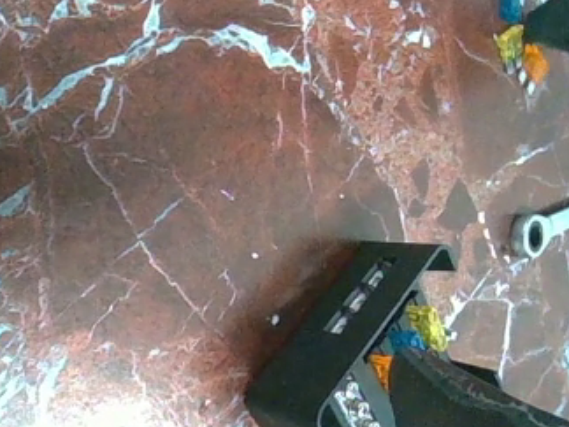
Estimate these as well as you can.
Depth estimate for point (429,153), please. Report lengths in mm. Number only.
302
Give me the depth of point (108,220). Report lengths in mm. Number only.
188
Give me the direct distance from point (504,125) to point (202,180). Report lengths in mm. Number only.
188
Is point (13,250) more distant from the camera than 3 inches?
yes
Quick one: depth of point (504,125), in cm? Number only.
34.7
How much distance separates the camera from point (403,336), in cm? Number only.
24.4
